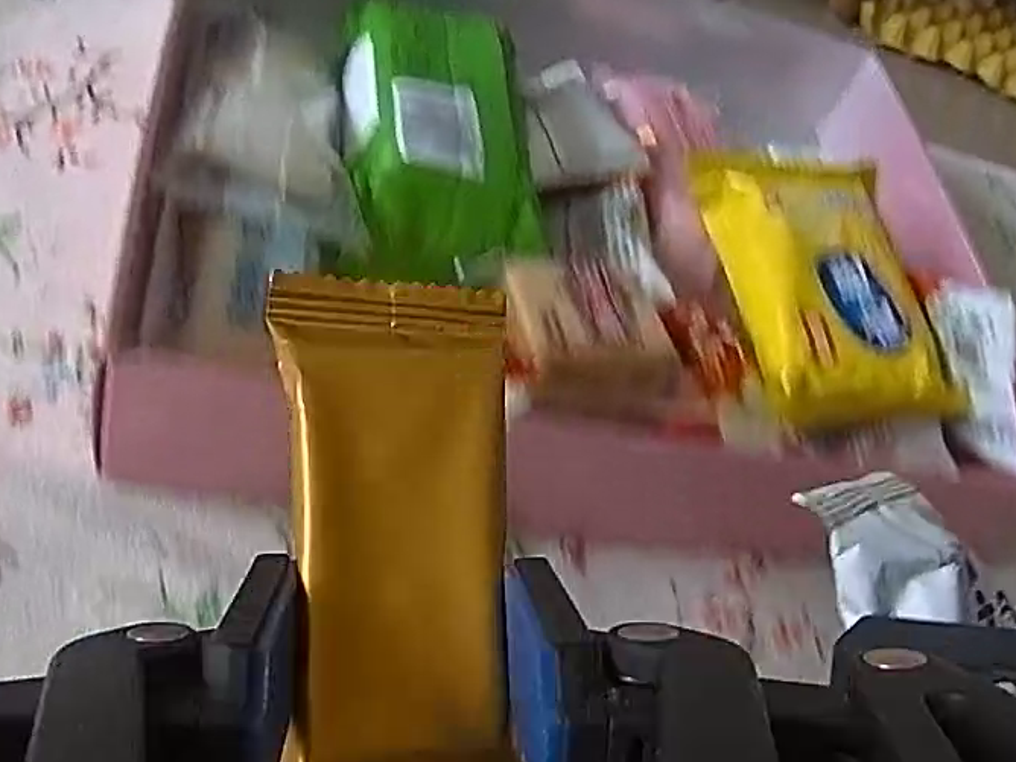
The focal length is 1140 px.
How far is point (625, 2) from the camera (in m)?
0.370
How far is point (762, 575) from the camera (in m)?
0.278
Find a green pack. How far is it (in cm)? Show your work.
Location: (429, 101)
Opposite edges: (346, 147), (523, 130)
Apparent span = sqrt((523 - 346)**2 + (147 - 130)**2) = 178 px
Physical span ~ 4.6 cm
Distance = focal length * physical span / apparent span = 1140 * 4.6 / 178 = 29.5 cm
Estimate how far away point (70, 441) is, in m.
0.252
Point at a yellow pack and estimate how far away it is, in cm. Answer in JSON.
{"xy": [835, 327], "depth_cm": 27.6}
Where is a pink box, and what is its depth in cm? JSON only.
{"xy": [193, 425], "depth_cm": 23.0}
